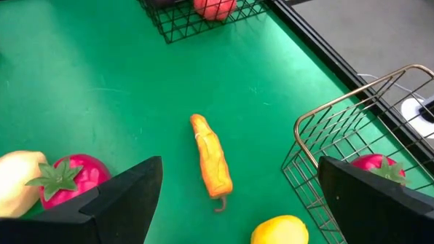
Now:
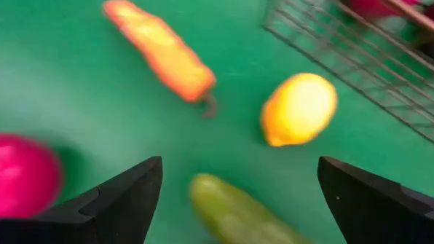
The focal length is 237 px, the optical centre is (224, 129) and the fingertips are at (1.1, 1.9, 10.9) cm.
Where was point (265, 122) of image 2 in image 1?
[253, 238]
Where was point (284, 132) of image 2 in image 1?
out of view
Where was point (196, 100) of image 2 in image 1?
[215, 197]
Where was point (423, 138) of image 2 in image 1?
out of view
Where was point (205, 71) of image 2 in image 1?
[229, 182]
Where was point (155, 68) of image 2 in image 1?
[200, 164]
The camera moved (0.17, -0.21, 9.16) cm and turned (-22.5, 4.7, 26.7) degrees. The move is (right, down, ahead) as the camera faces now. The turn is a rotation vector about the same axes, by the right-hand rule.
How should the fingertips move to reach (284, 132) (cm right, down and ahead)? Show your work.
Match in image 1: out of view, so can't triangulate
Depth ≈ 18.8 cm
Right of the camera = (x - centre x) × depth / focal length = (284 - 224) × 18.8 / 237 = 4.8 cm
Down from the camera = (y - centre y) × depth / focal length = (132 - 129) × 18.8 / 237 = 0.2 cm
From the fingertips = (right, down, depth) - fingertips = (4.8, 0.2, 18.8) - (1.1, 1.9, 10.9) = (3.7, -1.7, 7.9) cm
Between the fingers? no
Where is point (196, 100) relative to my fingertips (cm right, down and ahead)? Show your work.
Match in image 1: (215, 197)
Lens distortion: small
Without the rotation = (215, 197) rotated by (22.5, -4.7, -26.7) degrees = (206, 107)
Parallax in x = 206 - 196 = 10 px
Pixels from centre = 206 - 224 = -18 px
Depth = (focal length × move right - pixels from centre × move ahead) / parallax = (237 × 0.17 - (-18) × 9.16) / 10 = (40.29 - (-164.88)) / 10 = 205.17 / 10 = 20.5 cm
Right of the camera = (x - centre x) × depth / focal length = (196 - 224) × 20.5 / 237 = -2.4 cm
Down from the camera = (y - centre y) × depth / focal length = (100 - 129) × 20.5 / 237 = -2.5 cm
From the fingertips = (right, down, depth) - fingertips = (-2.4, -2.5, 20.5) - (1.1, 1.9, 10.9) = (-3.5, -4.4, 9.6) cm
Between the fingers? no
